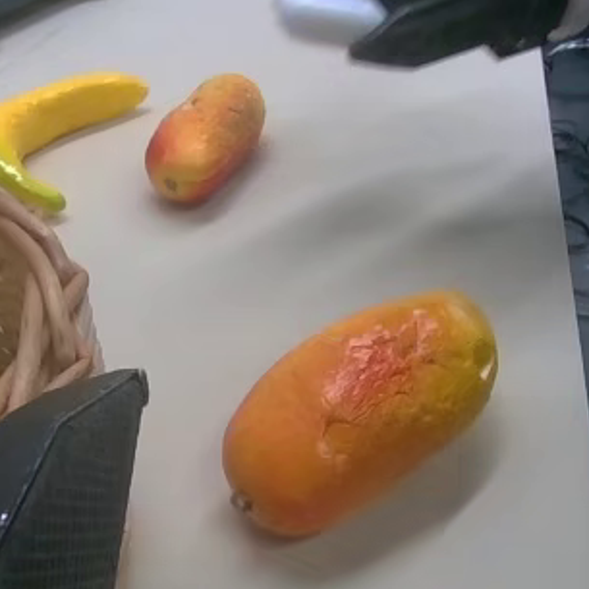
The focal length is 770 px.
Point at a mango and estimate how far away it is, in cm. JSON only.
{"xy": [379, 391], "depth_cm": 22.8}
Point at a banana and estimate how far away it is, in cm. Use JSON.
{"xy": [74, 103], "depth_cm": 45.9}
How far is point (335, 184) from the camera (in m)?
0.43
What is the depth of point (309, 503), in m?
0.22
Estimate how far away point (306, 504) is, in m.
0.22
